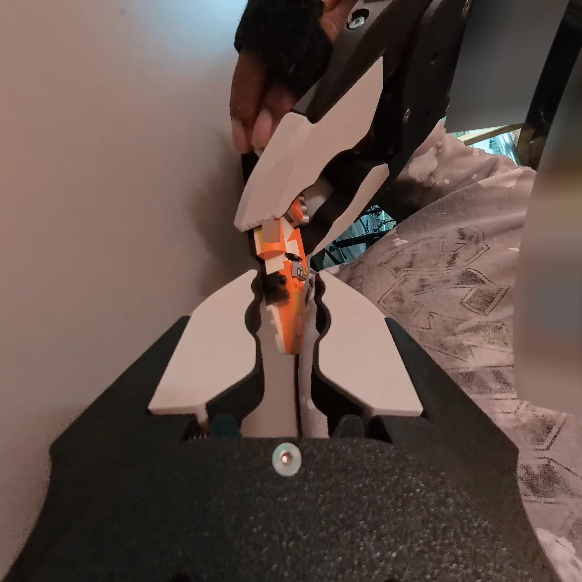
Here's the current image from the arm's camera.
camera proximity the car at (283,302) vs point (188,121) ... The car at (283,302)
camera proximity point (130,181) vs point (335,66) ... Point (335,66)
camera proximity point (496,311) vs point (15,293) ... Point (15,293)
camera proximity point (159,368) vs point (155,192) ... Point (159,368)
